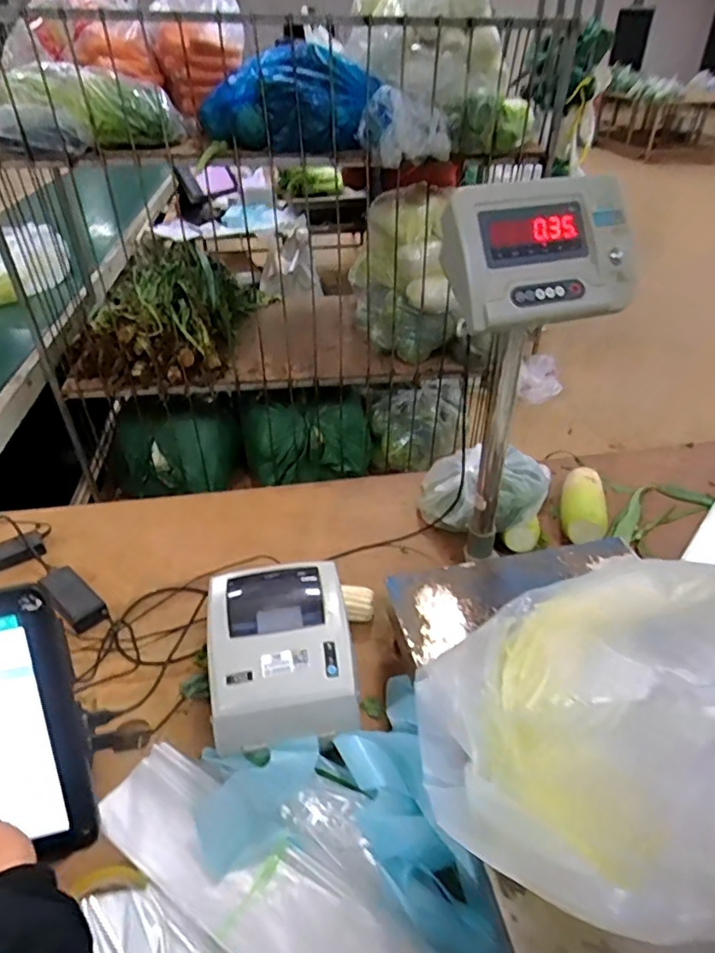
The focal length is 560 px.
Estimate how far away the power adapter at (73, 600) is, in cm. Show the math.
Opposite edges: (49, 569), (96, 625)
True size ≈ 12.3 cm
Size in the image = sqrt((96 - 49)^2 + (625 - 569)^2) = 73 px
Depth = focal length * true size / size in the image = 560 * 12.3 / 73 = 94.4 cm
